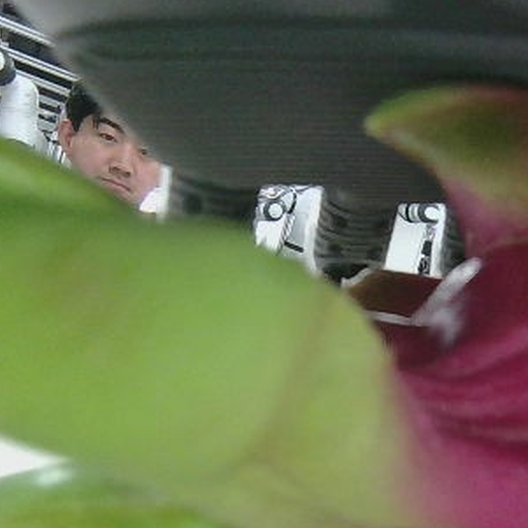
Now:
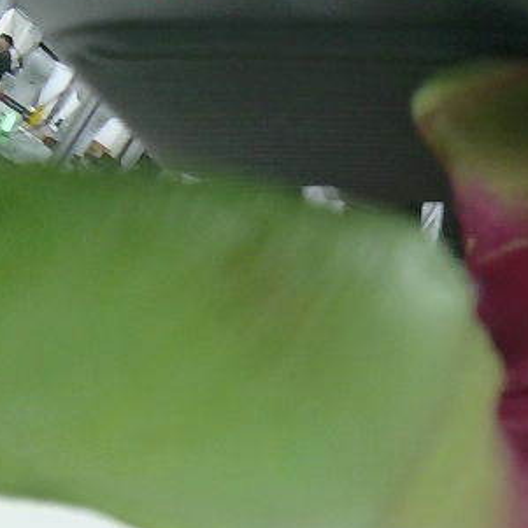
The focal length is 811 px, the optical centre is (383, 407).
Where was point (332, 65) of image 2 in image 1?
moved
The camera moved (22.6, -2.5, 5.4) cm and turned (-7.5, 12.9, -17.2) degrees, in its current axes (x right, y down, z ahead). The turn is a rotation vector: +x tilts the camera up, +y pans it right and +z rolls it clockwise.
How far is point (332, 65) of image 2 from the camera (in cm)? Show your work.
Match in image 1: it moved, so can't triangulate
Depth by eye ≈ 13.3 cm
